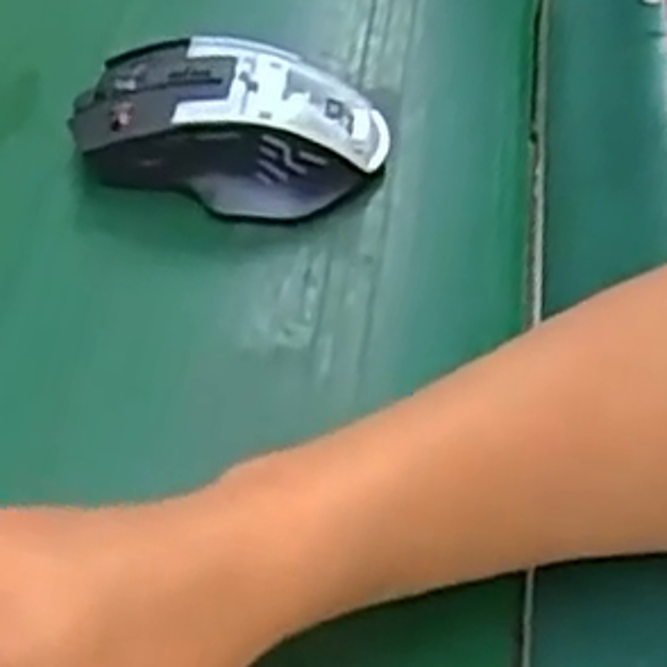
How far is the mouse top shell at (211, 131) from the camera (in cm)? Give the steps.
Edges: (88, 87), (383, 172)
True size ≈ 11.6 cm
Size in the image = √((383 - 88)² + (172 - 87)²) = 307 px
Focal length ≈ 1440 px
Depth = focal length · true size / size in the image = 1440 · 11.6 / 307 = 54.4 cm
